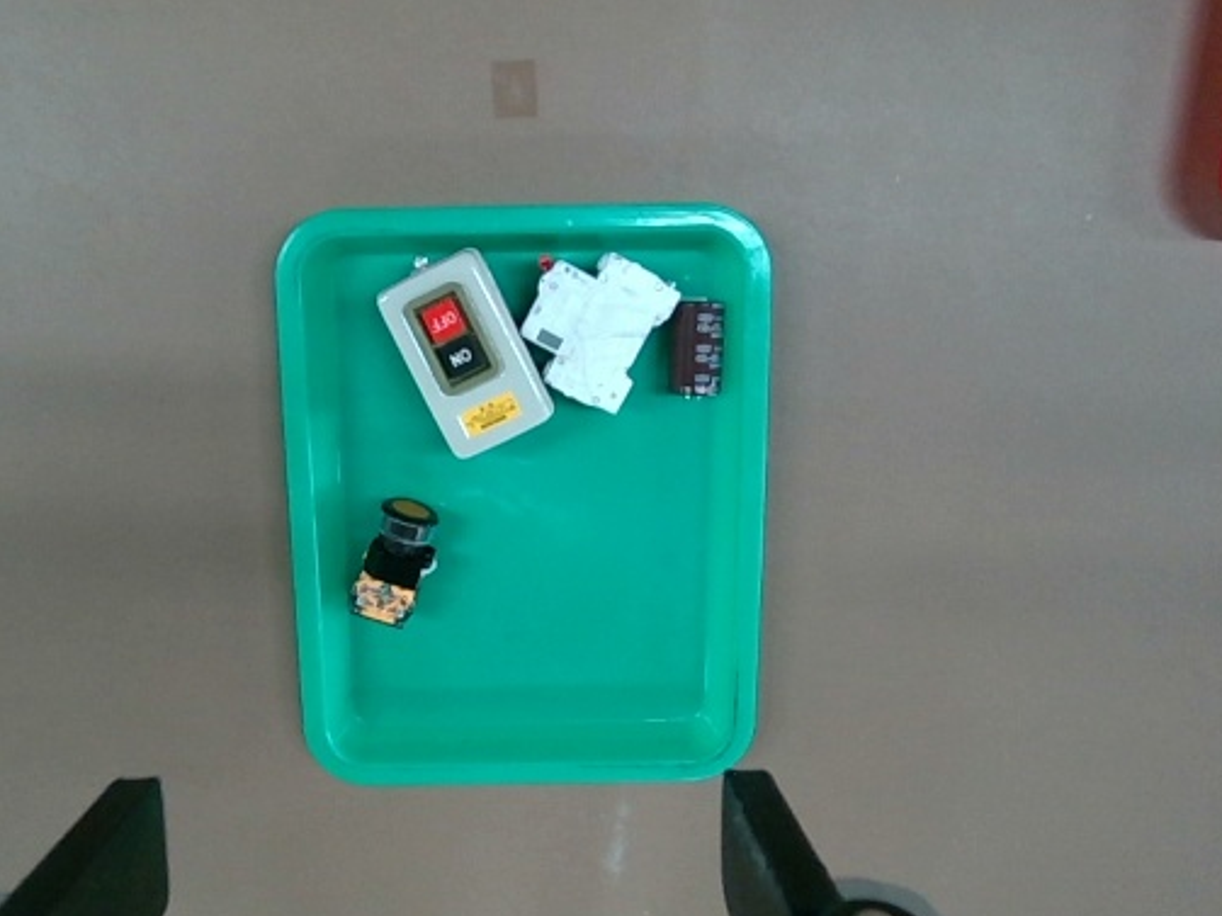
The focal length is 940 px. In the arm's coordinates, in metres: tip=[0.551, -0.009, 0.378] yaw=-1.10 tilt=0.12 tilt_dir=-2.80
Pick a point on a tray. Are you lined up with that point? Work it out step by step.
Tray: pixel (579, 645)
Where the gripper would land: (498, 421)
Gap right in the image ≈ 0.045 m
Gap up in the image ≈ -0.147 m
Image right, in the arm's axes = (cos(yaw), sin(yaw)) = (cos(-1.10), sin(-1.10)) = (0.454, -0.891)
Image up, in the arm's axes = (-sin(yaw), cos(yaw)) = (0.891, 0.454)
Move = gap right · image right + gap up · image up = 0.045 · (0.454, -0.891) + (-0.147) · (0.891, 0.454) = (-0.111, -0.107) m
Goal = tip + move = (0.551, -0.009) + (-0.111, -0.107) = (0.440, -0.116) m
Distance to move = √((-0.111)² + (-0.107)²) = 0.154 m
Lined up (within 0.02 m)? 0.154 ≥ 0.02, so no
